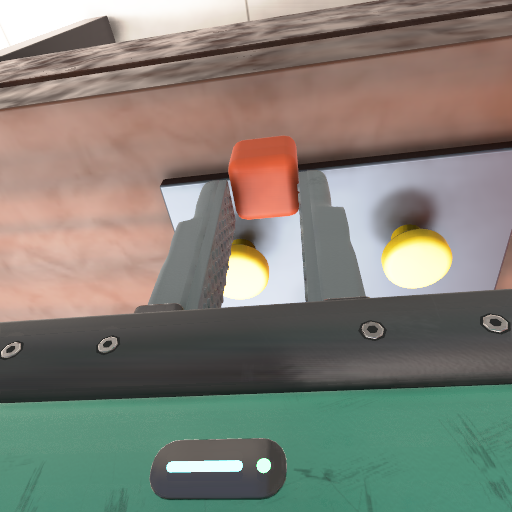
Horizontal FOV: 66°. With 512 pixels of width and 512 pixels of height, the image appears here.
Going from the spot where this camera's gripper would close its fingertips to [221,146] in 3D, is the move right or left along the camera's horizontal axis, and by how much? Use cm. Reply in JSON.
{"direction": "left", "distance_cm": 2.3}

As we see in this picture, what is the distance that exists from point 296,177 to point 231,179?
2.6cm

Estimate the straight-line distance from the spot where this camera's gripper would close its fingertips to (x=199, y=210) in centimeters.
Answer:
3.3

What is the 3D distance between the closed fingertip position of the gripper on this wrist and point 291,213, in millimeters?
13

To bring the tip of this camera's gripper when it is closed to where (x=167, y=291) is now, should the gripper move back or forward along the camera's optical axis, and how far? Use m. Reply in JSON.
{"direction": "back", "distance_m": 0.056}

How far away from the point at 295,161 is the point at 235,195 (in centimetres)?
2.8

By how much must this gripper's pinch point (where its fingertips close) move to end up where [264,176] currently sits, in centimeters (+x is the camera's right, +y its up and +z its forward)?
(-0.1, 0.7, -0.7)

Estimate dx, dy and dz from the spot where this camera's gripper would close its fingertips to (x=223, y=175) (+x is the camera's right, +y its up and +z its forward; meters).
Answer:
(-0.022, 0.021, 0.061)

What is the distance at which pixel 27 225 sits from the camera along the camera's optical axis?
0.261 m

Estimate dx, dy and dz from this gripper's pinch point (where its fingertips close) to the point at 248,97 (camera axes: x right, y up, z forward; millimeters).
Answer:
(-8, 57, 39)

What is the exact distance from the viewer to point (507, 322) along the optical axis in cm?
6.8

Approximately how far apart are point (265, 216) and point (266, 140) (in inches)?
1.27

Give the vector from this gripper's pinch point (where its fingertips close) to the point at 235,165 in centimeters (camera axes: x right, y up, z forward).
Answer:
(-1.2, 1.1, -0.7)

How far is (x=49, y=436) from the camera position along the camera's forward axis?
6.3 cm

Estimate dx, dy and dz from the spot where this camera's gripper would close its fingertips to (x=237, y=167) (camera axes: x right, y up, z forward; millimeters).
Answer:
(-11, 10, -7)

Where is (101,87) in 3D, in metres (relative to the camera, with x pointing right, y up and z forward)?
(-0.086, 0.093, 0.220)

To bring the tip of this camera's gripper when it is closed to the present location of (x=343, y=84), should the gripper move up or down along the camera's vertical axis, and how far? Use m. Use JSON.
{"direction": "up", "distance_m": 0.060}

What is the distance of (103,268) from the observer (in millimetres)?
280

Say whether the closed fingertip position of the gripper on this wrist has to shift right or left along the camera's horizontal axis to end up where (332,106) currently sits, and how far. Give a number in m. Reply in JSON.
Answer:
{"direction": "right", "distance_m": 0.035}

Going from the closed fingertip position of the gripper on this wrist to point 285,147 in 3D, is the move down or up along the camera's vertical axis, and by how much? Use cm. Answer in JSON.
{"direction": "up", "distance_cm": 1.9}
